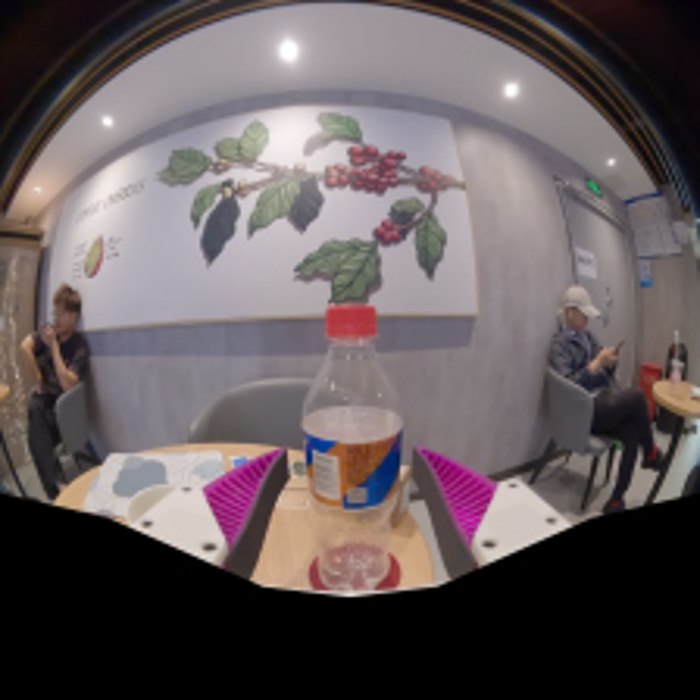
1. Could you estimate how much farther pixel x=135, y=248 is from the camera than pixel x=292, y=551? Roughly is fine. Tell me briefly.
Along the optical axis, pixel x=135, y=248 is offset behind pixel x=292, y=551 by 82 cm.
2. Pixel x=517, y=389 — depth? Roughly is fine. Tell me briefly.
Pixel x=517, y=389 appears at a camera distance of 136 cm.
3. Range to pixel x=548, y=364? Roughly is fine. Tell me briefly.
From the viewpoint of this photo, pixel x=548, y=364 is 128 cm away.
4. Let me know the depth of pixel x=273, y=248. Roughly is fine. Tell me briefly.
Pixel x=273, y=248 sits 113 cm from the camera.
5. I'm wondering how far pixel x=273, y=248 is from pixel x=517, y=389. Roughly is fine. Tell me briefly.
Pixel x=517, y=389 and pixel x=273, y=248 sit about 149 cm from each other.
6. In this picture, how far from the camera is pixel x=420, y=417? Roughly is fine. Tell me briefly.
Pixel x=420, y=417 has a depth from the camera of 131 cm.
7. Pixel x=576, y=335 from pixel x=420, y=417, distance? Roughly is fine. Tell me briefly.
Pixel x=420, y=417 lies at a distance from pixel x=576, y=335 of about 104 cm.
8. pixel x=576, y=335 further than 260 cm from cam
No.
